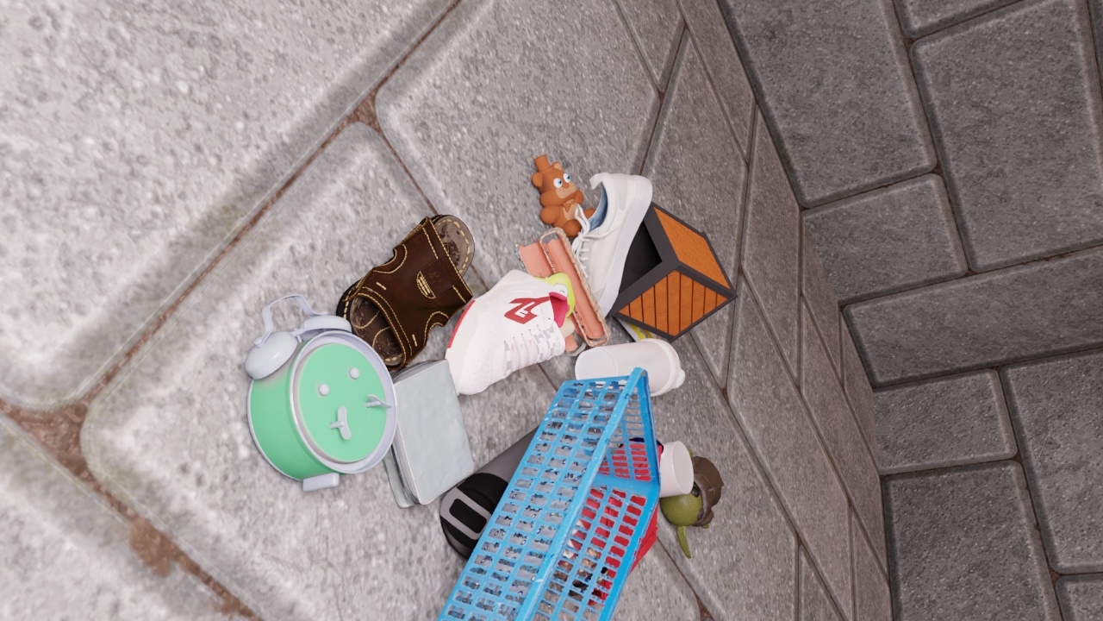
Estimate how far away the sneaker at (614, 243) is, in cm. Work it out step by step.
Opposite edges: (649, 179), (601, 312)
Physical size parallel to the image plane: about 20.5 cm
Apparent size = sqrt((649 - 601)^2 + (312 - 179)^2) = 141 px
Focal length: about 790 px
Distance from the camera = focal length * physical size / apparent size = 790 * 20.5 / 141 = 114.9 cm
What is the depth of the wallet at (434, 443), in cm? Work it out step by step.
Opposite edges: (405, 368), (437, 498)
Physical size parallel to the image plane: about 13.5 cm
Apparent size = sqrt((437 - 405)^2 + (498 - 368)^2) = 134 px
Distance from the camera = focal length * physical size / apparent size = 790 * 13.5 / 134 = 79.6 cm
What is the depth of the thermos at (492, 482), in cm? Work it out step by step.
Opposite edges: (541, 424), (465, 558)
Physical size parallel to the image plane: about 17.7 cm
Apparent size = sqrt((541 - 465)^2 + (558 - 424)^2) = 154 px
Distance from the camera = focal length * physical size / apparent size = 790 * 17.7 / 154 = 90.8 cm
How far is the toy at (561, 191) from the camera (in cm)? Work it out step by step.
Opposite edges: (553, 161), (571, 238)
Physical size parallel to the image plane: about 11.9 cm
Apparent size = sqrt((571 - 553)^2 + (238 - 161)^2) = 79 px
Distance from the camera = focal length * physical size / apparent size = 790 * 11.9 / 79 = 119.0 cm
